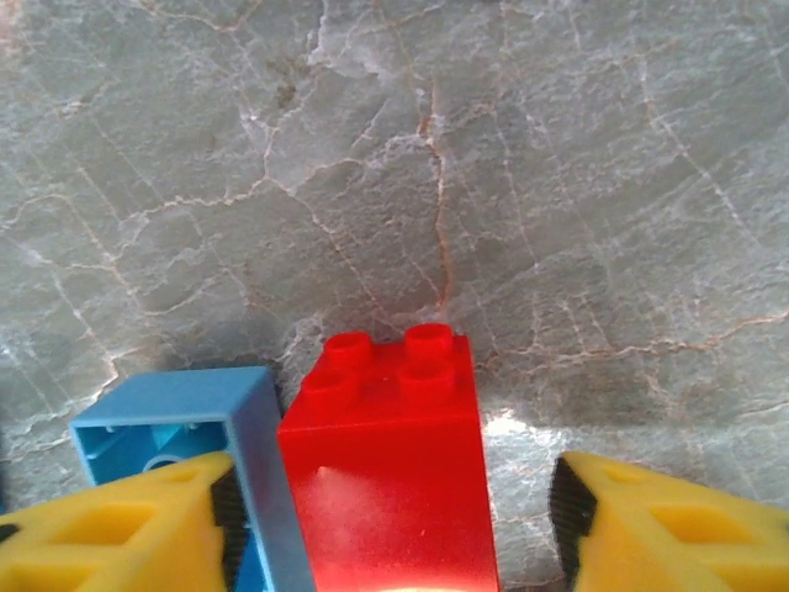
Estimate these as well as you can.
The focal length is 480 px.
Q1. Would a coin placed midway between the red brick at column 388, row 432 and the blue brick at column 186, row 413 be on the left of the blue brick at column 186, row 413 in the photo?
[a] no [b] yes
A1. [a]

Q2. Pulling the blue brick at column 186, row 413 toward the side edge of the photo it's closest to: left or right?
[a] right [b] left
A2. [b]

